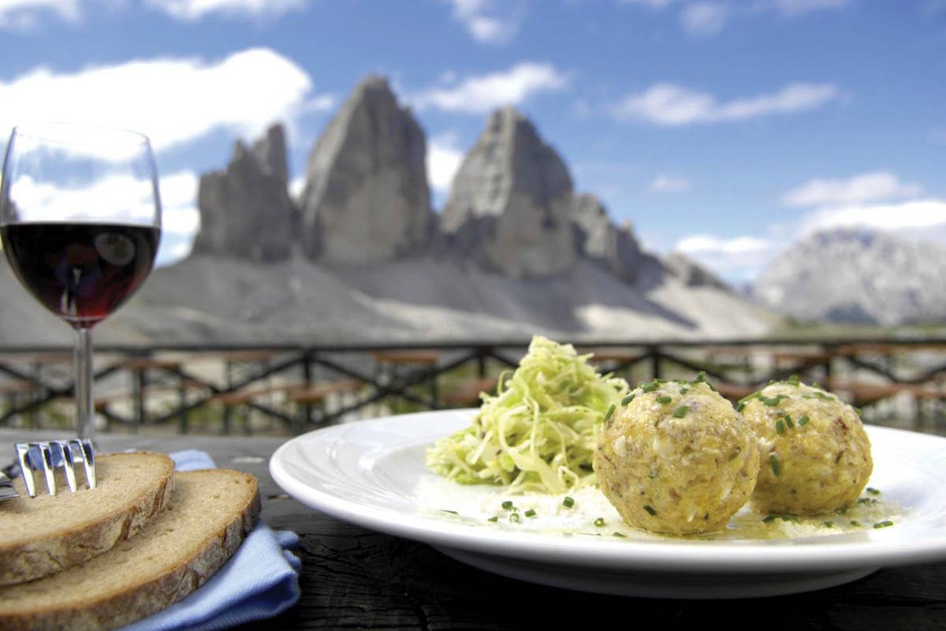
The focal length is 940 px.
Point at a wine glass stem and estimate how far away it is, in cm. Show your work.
Pixel: (83, 385)
Edge pixels: (82, 328), (85, 439)
Span in the image = sqrt((85 - 82)**2 + (439 - 328)**2) = 111 px
True span ~ 4.8 cm
Distance = focal length * true span / span in the image = 940 * 4.8 / 111 = 40.6 cm
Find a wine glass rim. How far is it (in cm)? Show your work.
Pixel: (61, 139)
Edge pixels: (13, 129), (147, 137)
Span in the image = sqrt((147 - 13)**2 + (137 - 129)**2) = 134 px
True span ~ 6.2 cm
Distance = focal length * true span / span in the image = 940 * 6.2 / 134 = 43.5 cm
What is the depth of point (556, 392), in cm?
54.9
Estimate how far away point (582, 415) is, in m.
0.53
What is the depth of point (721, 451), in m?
0.35
